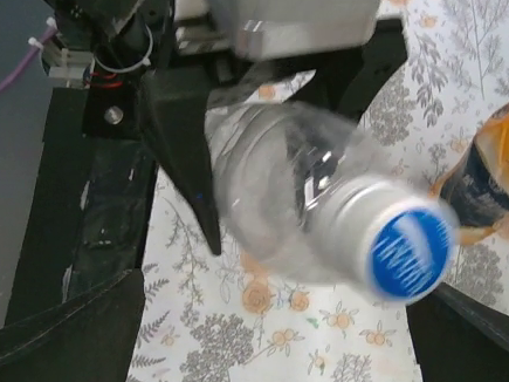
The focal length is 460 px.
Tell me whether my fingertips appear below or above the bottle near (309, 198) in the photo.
below
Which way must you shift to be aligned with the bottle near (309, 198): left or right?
right
